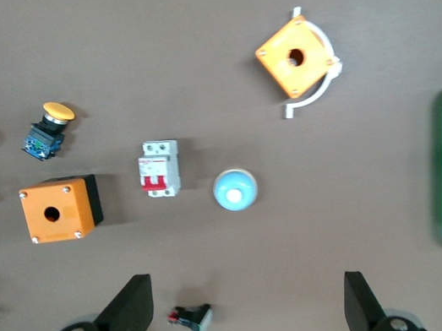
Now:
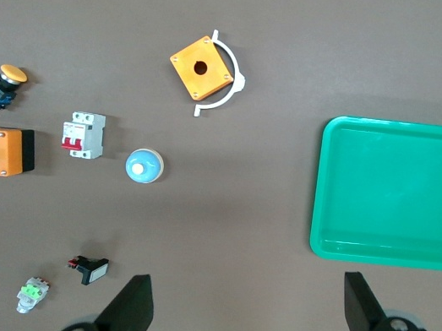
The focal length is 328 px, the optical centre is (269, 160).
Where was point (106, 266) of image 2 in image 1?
[210, 312]
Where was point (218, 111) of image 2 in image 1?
[312, 106]
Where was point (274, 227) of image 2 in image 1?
[396, 228]
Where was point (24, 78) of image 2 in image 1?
[72, 115]
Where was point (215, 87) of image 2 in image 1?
[318, 77]
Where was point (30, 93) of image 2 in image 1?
[81, 131]
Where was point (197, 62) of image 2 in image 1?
[290, 51]
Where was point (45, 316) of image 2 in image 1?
out of view
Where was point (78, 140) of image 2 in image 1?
[160, 177]
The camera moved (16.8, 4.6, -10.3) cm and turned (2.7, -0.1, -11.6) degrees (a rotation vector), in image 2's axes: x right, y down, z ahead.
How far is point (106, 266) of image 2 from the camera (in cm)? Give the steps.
In image 1: (210, 312)
Lens distortion: small
Without the rotation = (210, 312) rotated by (-2.7, 0.1, 11.6) degrees = (178, 316)
Shift in x = 178 − 106 = 72 px
Pixels from centre = 178 − 269 = -91 px
Depth = (focal length × move right − pixels from centre × move ahead) ÷ shift = (328 × 16.8 − (-91) × (-10.3)) ÷ 72 = (5510.4 − 937.3) ÷ 72 = 4573.1 ÷ 72 = 63.5 cm
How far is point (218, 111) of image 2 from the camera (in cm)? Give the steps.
In image 1: (312, 106)
Lens distortion: small
Without the rotation = (312, 106) rotated by (-2.7, 0.1, 11.6) degrees = (321, 131)
Shift in x = 321 − 218 = 103 px
Pixels from centre = 321 − 269 = 52 px
Depth = (focal length × move right − pixels from centre × move ahead) ÷ shift = (328 × 16.8 − 52 × (-10.3)) ÷ 103 = (5510.4 − (-535.6)) ÷ 103 = 6046 ÷ 103 = 58.7 cm
